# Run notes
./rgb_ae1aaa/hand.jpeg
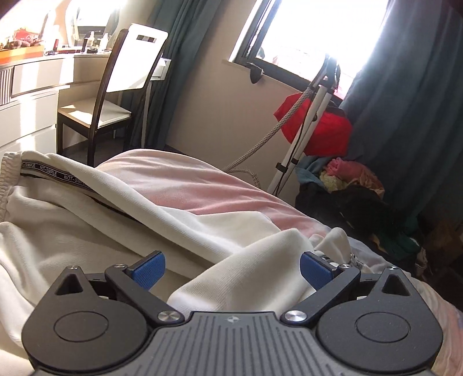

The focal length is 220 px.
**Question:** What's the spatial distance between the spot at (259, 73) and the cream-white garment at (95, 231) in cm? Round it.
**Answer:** about 135cm

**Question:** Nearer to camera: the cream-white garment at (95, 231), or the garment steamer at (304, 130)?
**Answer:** the cream-white garment

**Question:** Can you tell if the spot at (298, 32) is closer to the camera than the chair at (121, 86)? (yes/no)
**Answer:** no

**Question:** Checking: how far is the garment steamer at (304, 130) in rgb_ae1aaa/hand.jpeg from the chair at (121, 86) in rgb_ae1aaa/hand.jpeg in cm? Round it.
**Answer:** about 89cm

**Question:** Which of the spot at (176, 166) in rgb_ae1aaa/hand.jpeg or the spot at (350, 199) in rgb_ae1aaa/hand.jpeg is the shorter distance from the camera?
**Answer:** the spot at (176, 166) in rgb_ae1aaa/hand.jpeg

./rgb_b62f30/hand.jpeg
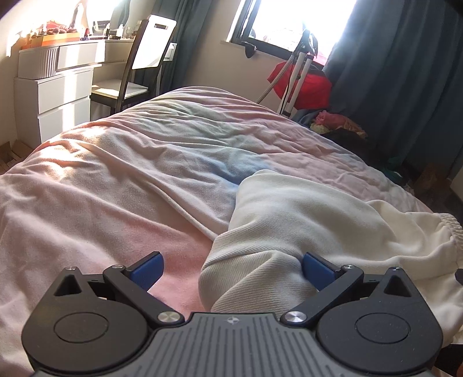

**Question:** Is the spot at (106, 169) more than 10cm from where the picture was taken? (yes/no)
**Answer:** yes

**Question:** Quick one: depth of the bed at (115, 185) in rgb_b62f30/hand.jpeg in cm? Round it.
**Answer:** about 21cm

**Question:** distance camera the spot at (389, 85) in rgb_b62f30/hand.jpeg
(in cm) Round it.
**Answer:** about 112cm

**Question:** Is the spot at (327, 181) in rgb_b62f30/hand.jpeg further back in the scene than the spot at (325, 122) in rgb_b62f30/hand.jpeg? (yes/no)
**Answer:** no

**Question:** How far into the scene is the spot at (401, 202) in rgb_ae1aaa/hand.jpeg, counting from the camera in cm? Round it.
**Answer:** about 116cm

